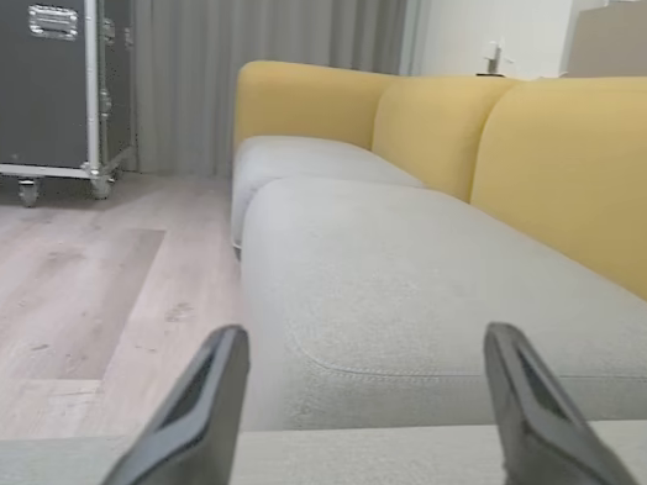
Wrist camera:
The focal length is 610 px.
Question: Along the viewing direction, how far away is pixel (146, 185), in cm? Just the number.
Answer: 307

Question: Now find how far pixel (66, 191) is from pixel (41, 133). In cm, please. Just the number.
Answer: 44

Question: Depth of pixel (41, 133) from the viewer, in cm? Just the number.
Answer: 237

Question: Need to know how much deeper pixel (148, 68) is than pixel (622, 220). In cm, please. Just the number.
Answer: 244

